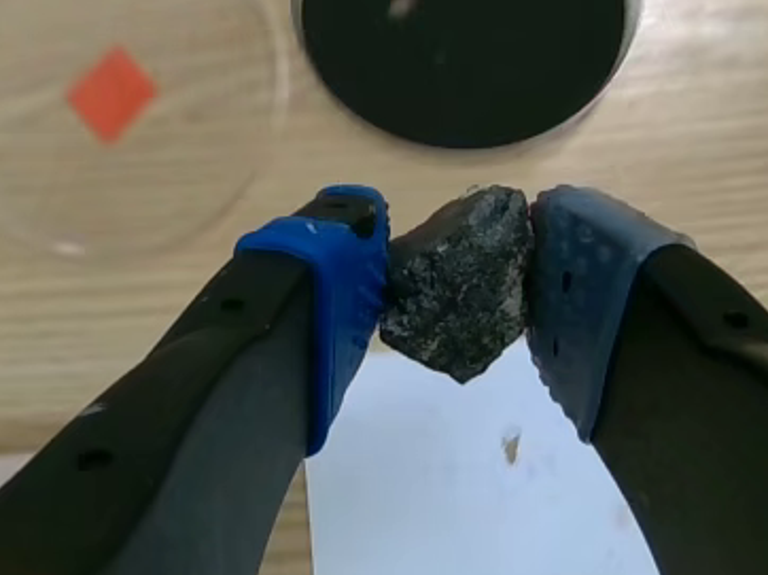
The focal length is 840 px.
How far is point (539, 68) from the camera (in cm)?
20.7
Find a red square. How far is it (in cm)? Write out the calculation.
Pixel: (111, 90)
Edges: (85, 122), (140, 67)
Span in the image = √((140 − 85)² + (122 − 67)²) = 78 px
True span ≈ 2.0 cm
Distance = focal length × true span / span in the image = 840 × 2.0 / 78 = 21.5 cm
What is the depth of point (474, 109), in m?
0.21
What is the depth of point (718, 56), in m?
0.21
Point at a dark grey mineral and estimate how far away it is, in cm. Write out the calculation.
Pixel: (455, 283)
Edges: (445, 374), (470, 191)
Span in the image = √((470 − 445)² + (374 − 191)²) = 185 px
True span ≈ 3.2 cm
Distance = focal length × true span / span in the image = 840 × 3.2 / 185 = 14.5 cm
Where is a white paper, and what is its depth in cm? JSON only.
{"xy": [527, 516], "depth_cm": 19.6}
